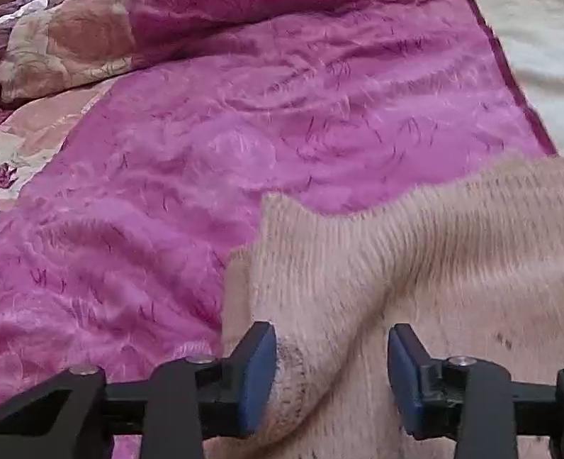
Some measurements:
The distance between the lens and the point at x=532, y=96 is 32.9 centimeters.
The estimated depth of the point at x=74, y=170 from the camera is 43.4 centimeters.
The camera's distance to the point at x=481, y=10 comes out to 47.5 centimeters.
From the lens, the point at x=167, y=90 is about 50.4 centimeters away.
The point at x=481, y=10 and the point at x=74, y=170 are 41.6 centimeters apart.
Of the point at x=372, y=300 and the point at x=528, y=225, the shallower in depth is the point at x=372, y=300.
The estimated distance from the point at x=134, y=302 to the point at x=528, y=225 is 19.2 centimeters.
